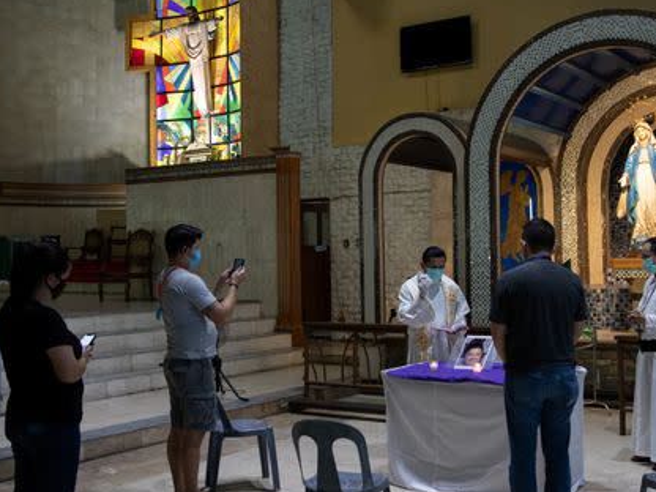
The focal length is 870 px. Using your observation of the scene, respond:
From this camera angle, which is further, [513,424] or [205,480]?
[205,480]

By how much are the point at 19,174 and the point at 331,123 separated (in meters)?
6.94

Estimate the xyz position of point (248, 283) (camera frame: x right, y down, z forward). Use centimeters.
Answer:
(-112, 52, 1233)

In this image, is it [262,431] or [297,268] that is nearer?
[262,431]

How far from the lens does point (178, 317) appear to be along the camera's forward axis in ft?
17.1

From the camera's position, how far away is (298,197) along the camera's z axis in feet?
40.1

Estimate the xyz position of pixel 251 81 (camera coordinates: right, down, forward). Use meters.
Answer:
(-1.18, -2.54, 13.49)

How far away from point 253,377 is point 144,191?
4.55m

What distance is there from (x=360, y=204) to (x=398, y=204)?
4.53ft

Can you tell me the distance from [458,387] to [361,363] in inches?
212

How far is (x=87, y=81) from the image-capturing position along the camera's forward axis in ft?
55.1

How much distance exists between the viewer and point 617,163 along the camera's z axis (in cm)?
1220

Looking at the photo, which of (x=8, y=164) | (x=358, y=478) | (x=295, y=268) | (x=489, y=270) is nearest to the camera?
(x=358, y=478)

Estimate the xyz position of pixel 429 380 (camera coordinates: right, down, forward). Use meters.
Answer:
(0.69, 0.92, 5.92)

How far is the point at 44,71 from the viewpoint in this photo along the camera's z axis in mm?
16585

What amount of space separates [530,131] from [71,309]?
6610mm

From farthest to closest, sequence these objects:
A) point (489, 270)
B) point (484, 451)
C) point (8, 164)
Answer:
1. point (8, 164)
2. point (489, 270)
3. point (484, 451)

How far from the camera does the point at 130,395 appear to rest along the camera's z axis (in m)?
9.03

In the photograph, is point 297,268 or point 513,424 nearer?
point 513,424

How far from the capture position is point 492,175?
985 centimetres

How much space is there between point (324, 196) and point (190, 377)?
7671mm

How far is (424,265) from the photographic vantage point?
7.35m

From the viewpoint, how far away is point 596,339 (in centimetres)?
974
